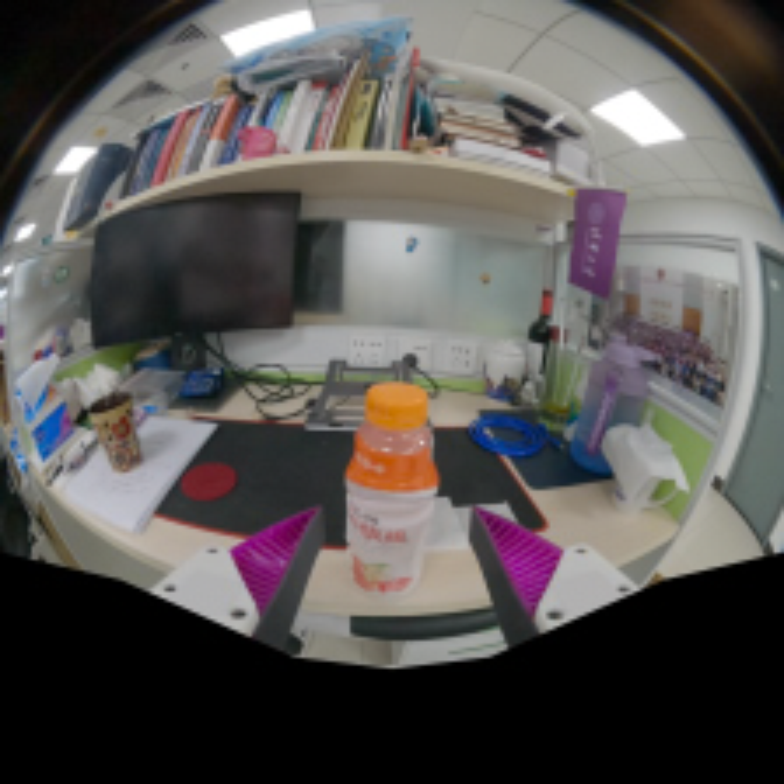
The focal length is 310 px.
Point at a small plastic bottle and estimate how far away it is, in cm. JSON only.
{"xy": [393, 474], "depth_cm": 18.4}
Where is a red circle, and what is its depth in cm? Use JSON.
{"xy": [211, 481], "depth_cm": 35.5}
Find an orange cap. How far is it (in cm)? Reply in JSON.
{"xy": [397, 404], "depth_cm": 18.4}
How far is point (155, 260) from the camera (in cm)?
46.5
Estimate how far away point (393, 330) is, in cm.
72.5
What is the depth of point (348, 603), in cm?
22.5
